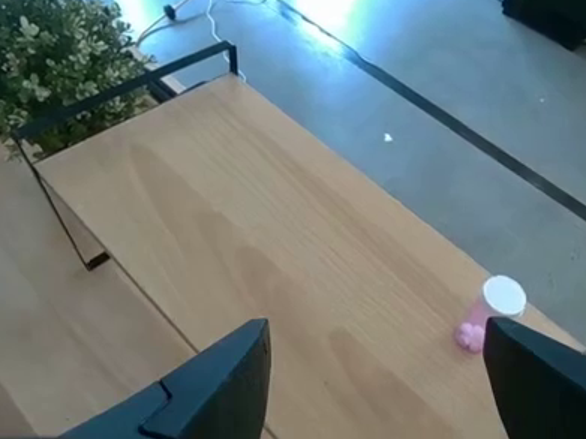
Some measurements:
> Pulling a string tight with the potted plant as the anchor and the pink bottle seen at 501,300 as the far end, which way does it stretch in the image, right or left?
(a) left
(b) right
b
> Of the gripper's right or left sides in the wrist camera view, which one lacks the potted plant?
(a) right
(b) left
a
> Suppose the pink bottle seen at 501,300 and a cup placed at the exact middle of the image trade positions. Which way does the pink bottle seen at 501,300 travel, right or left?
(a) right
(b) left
b
